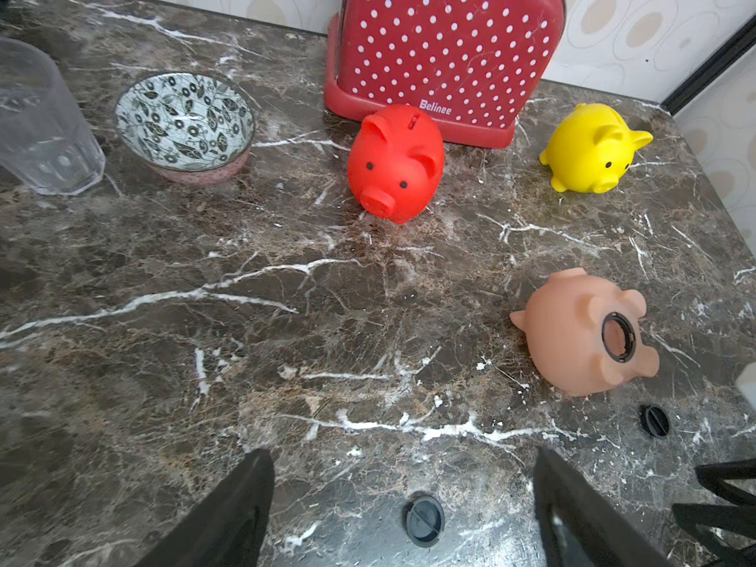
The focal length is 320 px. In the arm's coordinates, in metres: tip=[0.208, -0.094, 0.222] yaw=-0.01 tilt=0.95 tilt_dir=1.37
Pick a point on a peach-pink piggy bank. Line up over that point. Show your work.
Peach-pink piggy bank: at (580, 317)
Where the gripper would land: (339, 457)
Error right in the image ≈ 0.203 m
Error up in the image ≈ 0.108 m
Image right, in the arm's axes = (cos(yaw), sin(yaw)) = (cos(-0.01), sin(-0.01)) = (1.000, -0.010)
Image up, in the arm's axes = (-sin(yaw), cos(yaw)) = (0.010, 1.000)
Move = error right × image right + error up × image up = 0.203 × (1.000, -0.010) + 0.108 × (0.010, 1.000) = (0.204, 0.106) m
Goal = tip + move = (0.208, -0.094) + (0.204, 0.106) = (0.412, 0.012) m
Distance to move = √(0.204² + 0.106²) = 0.230 m
Already lined up (within 0.02 m)? 0.230 ≥ 0.02, so no
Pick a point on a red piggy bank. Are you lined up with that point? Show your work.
Red piggy bank: at (395, 165)
Where the gripper would land: (339, 457)
Error right in the image ≈ 0.027 m
Error up in the image ≈ 0.238 m
Image right, in the arm's axes = (cos(yaw), sin(yaw)) = (cos(-0.01), sin(-0.01)) = (1.000, -0.010)
Image up, in the arm's axes = (-sin(yaw), cos(yaw)) = (0.010, 1.000)
Move = error right × image right + error up × image up = 0.027 × (1.000, -0.010) + 0.238 × (0.010, 1.000) = (0.029, 0.238) m
Goal = tip + move = (0.208, -0.094) + (0.029, 0.238) = (0.237, 0.144) m
Distance to move = √(0.029² + 0.238²) = 0.240 m
Lined up (within 0.02 m)? 0.240 ≥ 0.02, so no
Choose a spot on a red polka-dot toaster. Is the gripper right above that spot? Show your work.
Red polka-dot toaster: at (456, 58)
Where the gripper would land: (339, 457)
Error right in the image ≈ 0.091 m
Error up in the image ≈ 0.383 m
Image right, in the arm's axes = (cos(yaw), sin(yaw)) = (cos(-0.01), sin(-0.01)) = (1.000, -0.010)
Image up, in the arm's axes = (-sin(yaw), cos(yaw)) = (0.010, 1.000)
Move = error right × image right + error up × image up = 0.091 × (1.000, -0.010) + 0.383 × (0.010, 1.000) = (0.095, 0.382) m
Goal = tip + move = (0.208, -0.094) + (0.095, 0.382) = (0.303, 0.288) m
Distance to move = √(0.095² + 0.382²) = 0.394 m
Lined up (within 0.02 m)? 0.394 ≥ 0.02, so no
